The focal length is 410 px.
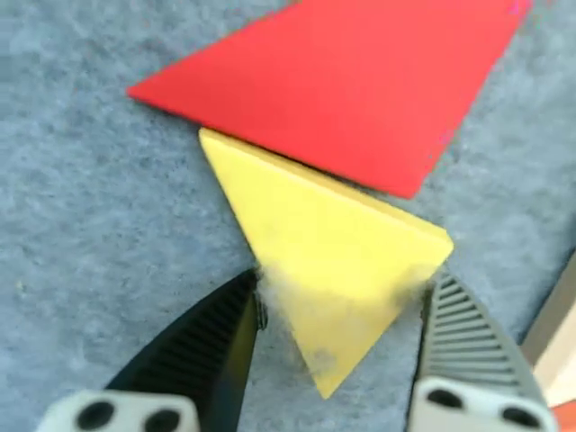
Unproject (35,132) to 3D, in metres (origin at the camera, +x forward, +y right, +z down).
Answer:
(0.098, -0.060, -0.020)

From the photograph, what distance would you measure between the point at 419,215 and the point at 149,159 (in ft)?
0.226

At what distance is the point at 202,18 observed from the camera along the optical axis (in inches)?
3.28

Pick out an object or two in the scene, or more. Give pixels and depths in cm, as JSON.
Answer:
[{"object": "yellow triangle", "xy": [333, 253], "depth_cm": 10.4}, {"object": "red triangle", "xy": [351, 85], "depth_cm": 8.1}]

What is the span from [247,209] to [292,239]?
0.046 ft

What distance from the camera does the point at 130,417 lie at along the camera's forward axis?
71mm

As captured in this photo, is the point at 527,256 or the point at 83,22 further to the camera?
the point at 527,256

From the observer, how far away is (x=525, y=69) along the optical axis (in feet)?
0.285

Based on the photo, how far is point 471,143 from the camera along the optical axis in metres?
0.095

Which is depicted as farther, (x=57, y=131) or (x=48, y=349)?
(x=48, y=349)

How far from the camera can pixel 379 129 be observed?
0.280 feet

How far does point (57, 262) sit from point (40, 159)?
0.105 ft

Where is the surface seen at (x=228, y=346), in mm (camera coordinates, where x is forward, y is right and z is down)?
(95, -14, 30)

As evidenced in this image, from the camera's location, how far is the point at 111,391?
77mm

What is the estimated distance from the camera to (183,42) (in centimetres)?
8.6

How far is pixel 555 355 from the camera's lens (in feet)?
0.389

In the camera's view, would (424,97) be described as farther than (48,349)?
No
